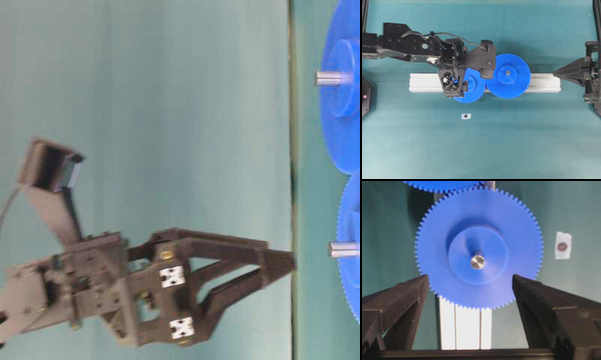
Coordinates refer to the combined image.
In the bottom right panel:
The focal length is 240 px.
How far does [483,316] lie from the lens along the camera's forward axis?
0.982ft

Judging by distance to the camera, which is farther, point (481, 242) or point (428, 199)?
point (428, 199)

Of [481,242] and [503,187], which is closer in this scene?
[481,242]

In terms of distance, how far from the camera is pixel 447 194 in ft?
0.81

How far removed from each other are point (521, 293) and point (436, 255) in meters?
0.12

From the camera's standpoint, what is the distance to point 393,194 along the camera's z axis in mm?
265

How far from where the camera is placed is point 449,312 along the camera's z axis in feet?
0.99

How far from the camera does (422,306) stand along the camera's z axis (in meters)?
0.15

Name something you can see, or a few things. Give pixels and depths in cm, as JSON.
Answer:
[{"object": "small gear", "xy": [479, 252], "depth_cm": 21.3}, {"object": "silvery shaft", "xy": [478, 261], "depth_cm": 20.3}]

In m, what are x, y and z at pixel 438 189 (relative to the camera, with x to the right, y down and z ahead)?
(-0.036, -0.074, 0.221)

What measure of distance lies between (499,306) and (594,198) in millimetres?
159

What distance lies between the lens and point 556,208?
0.870 ft

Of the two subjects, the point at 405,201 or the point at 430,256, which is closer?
the point at 430,256

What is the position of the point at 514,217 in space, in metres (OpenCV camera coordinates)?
(0.034, -0.046, 0.216)

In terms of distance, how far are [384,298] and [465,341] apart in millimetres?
218

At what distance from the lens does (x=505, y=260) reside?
0.22 metres

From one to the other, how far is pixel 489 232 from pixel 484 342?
16.4 cm

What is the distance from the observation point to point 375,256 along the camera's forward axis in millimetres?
288
